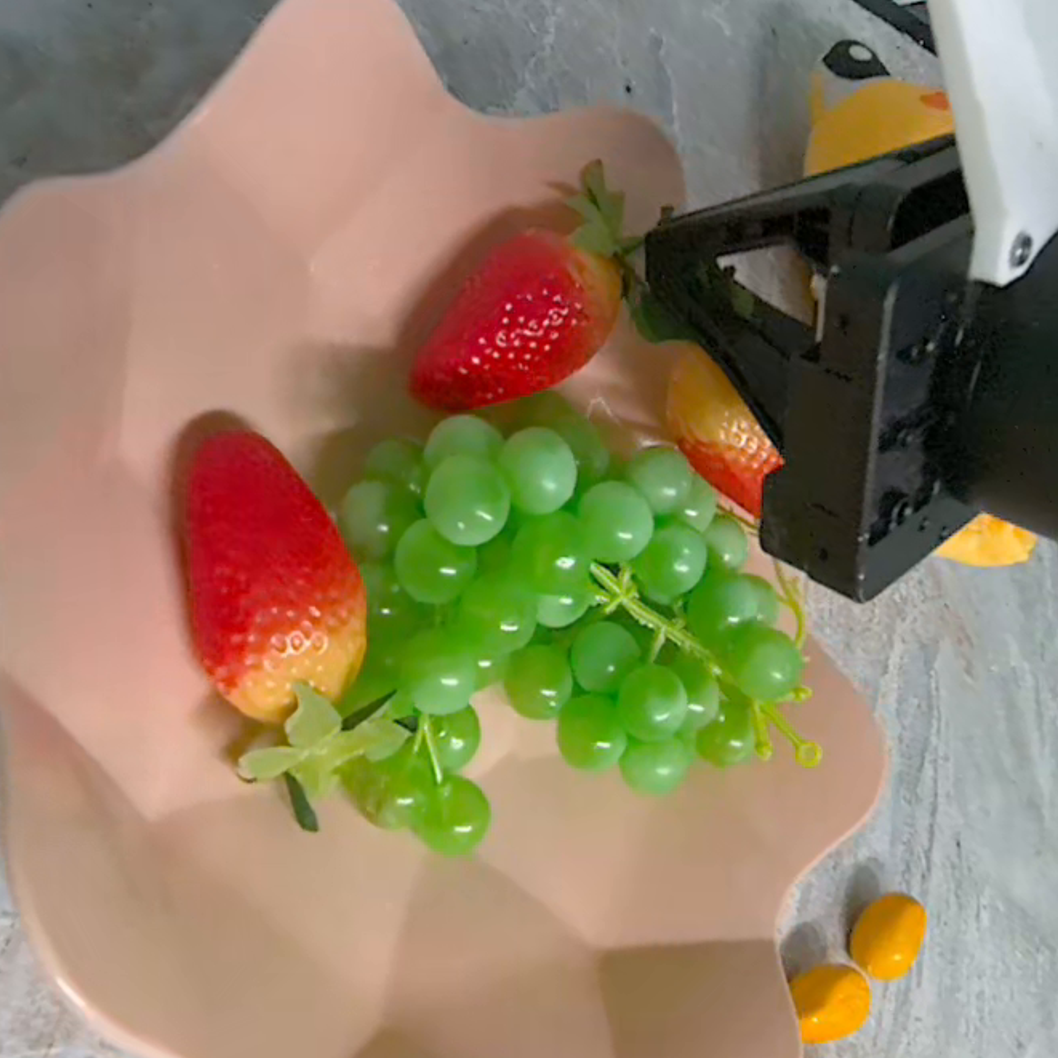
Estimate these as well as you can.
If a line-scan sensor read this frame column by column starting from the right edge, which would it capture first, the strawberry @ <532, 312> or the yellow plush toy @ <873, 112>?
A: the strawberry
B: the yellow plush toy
B
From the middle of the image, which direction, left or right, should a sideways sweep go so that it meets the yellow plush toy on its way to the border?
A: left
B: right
B
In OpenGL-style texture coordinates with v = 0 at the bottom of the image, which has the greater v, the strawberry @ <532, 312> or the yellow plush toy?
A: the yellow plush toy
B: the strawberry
A
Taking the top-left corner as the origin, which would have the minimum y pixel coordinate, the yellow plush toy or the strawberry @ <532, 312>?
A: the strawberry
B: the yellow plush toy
B
